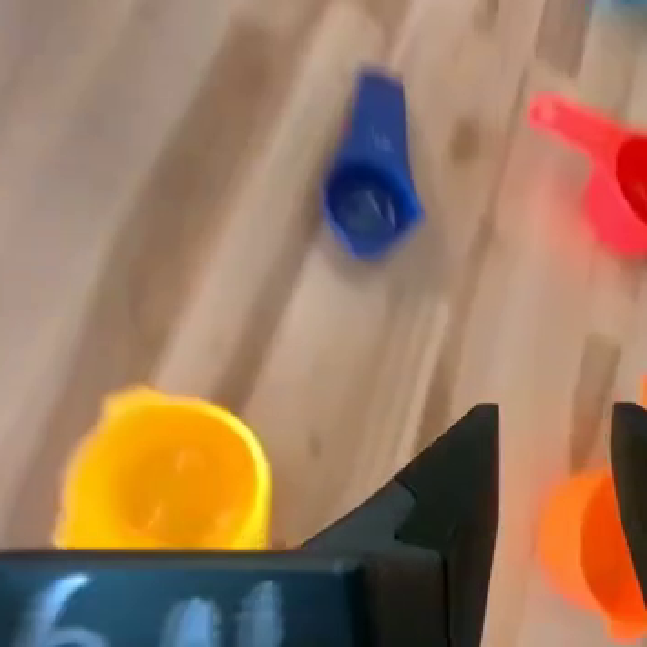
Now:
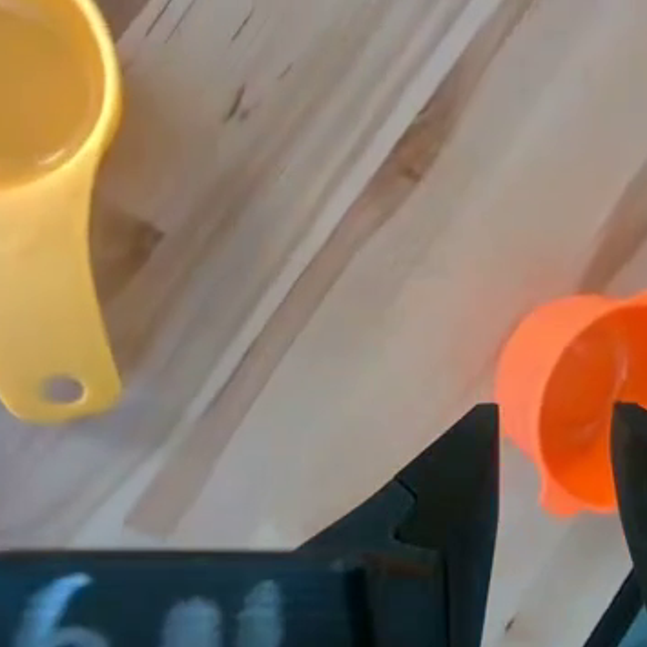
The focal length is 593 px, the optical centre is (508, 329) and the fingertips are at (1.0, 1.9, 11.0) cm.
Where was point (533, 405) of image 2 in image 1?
[578, 568]
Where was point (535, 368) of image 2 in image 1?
[567, 538]
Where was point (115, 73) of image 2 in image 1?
[264, 464]
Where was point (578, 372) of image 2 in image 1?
[599, 536]
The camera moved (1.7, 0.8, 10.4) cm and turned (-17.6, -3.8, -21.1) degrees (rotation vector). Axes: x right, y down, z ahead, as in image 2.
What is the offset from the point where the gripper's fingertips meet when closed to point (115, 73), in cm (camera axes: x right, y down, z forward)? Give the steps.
In image 1: (264, 464)
Lens distortion: small
With the camera's turn undone = (264, 464) rotated by (17.6, 3.8, 21.1) degrees = (310, 195)
Parallax in x = 310 - 115 = 195 px
Pixels from centre = 310 - 508 = -198 px
Depth = (focal length · move right - pixels from centre · move ahead) / parallax = (593 · 1.7 - (-198) · 10.4) / 195 = (1008.1 - (-2059.2)) / 195 = 3067.3 / 195 = 15.7 cm
Right of the camera ≈ -10.6 cm
Down from the camera ≈ -6.9 cm
Offset = (right, down, depth) - fingertips = (-10.6, -6.9, 15.7) - (1.0, 1.9, 11.0) = (-11.6, -8.8, 4.7) cm
Between the fingers? no
